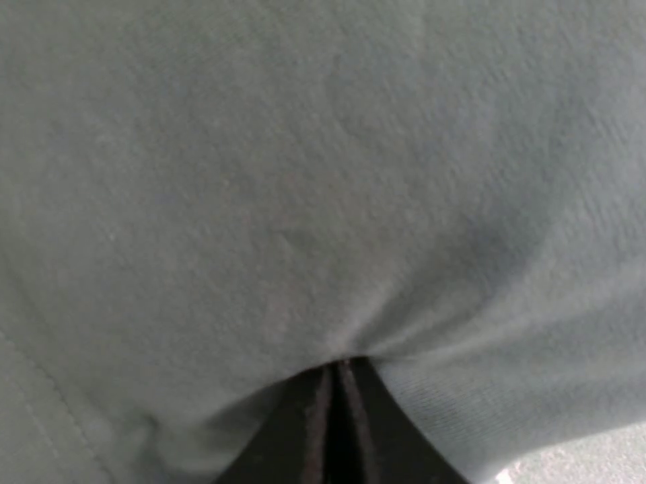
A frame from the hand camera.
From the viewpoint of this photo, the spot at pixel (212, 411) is 4.4 inches away.
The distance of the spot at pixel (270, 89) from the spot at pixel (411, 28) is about 0.9 inches.
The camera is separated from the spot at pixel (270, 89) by 3.7 inches.
